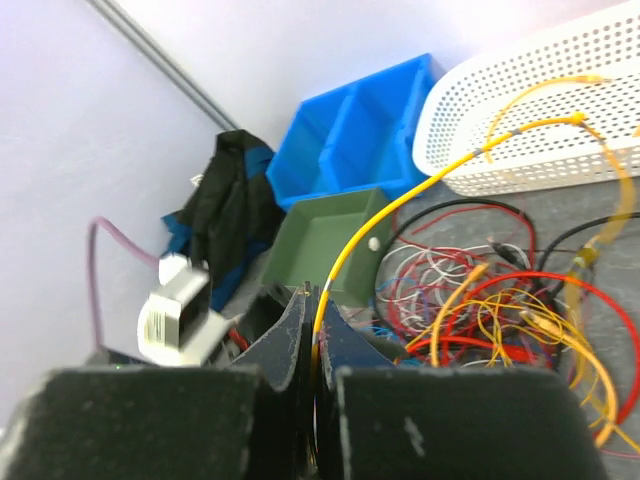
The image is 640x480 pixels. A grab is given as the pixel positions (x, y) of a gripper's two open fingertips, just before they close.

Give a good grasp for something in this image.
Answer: [[563, 144], [589, 107]]

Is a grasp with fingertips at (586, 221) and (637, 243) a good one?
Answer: No

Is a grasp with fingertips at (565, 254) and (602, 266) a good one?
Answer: Yes

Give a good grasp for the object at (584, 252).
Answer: [[558, 245], [615, 268]]

